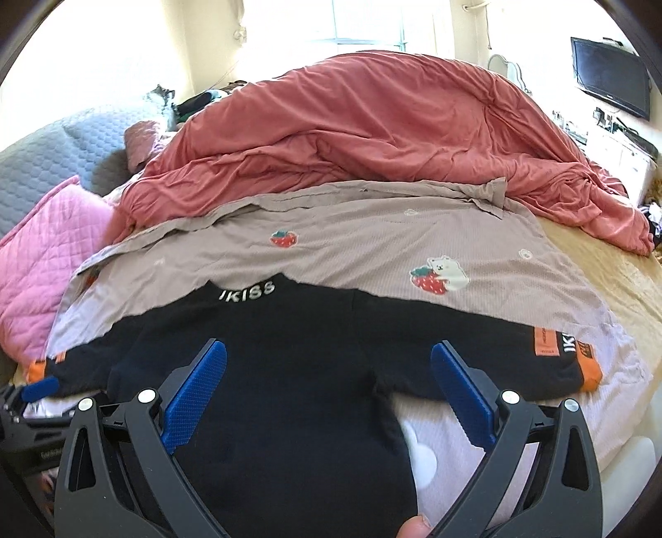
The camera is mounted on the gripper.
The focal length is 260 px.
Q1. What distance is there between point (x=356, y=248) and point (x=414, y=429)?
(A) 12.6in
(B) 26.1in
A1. A

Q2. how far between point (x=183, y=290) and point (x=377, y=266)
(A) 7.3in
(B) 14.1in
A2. B

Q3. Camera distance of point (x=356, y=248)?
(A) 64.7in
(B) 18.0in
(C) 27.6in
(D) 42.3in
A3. B

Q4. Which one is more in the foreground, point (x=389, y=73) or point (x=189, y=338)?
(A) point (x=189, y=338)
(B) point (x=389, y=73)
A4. A

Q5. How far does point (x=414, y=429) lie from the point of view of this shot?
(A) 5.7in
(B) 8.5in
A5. B

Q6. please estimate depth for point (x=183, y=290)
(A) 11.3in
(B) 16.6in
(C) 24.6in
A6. B

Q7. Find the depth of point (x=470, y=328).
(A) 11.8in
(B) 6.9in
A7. A

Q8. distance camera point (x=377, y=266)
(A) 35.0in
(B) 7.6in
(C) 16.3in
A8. C

